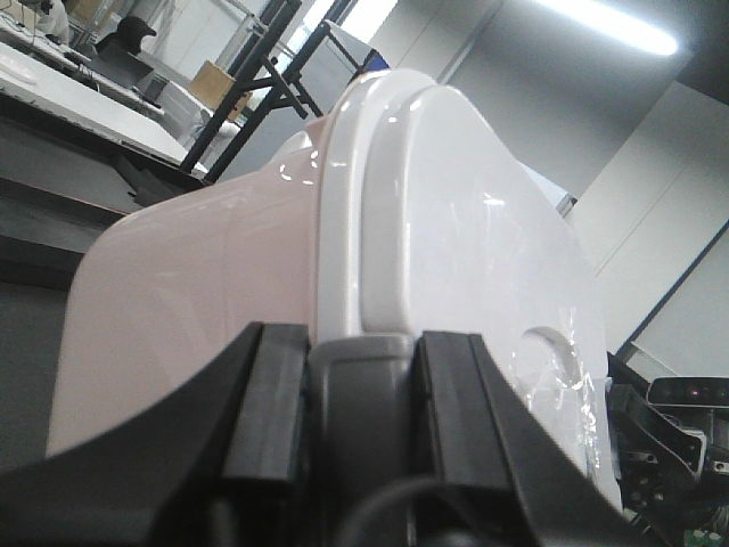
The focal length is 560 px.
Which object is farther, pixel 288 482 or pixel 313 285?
pixel 313 285

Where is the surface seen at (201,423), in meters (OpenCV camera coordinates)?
(-0.020, 0.024, 0.077)

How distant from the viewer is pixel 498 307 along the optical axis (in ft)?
0.529

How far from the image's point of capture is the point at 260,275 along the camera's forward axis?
0.137m

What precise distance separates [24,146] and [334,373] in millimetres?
1257

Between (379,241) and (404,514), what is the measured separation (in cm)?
5.0

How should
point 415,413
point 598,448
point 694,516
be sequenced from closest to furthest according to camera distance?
point 415,413 → point 598,448 → point 694,516

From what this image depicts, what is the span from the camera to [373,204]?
11.6cm

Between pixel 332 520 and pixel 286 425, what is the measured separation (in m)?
0.026

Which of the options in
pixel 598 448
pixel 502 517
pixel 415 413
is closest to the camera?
pixel 502 517

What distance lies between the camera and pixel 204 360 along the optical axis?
147 millimetres

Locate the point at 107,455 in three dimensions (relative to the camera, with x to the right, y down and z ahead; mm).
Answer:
(-30, 25, 69)

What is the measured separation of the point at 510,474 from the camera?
2.80 inches

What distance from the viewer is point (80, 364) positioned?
0.578 ft

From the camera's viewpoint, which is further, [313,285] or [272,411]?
[313,285]

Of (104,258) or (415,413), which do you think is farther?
(104,258)

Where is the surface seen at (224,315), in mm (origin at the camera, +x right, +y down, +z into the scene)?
(-32, 17, 144)

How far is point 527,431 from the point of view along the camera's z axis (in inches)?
3.19

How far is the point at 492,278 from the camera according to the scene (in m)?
0.160

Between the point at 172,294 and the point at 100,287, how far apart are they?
0.117ft

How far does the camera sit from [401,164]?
12.1 centimetres

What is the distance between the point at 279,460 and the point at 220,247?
0.083 m

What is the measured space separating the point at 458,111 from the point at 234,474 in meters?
0.117
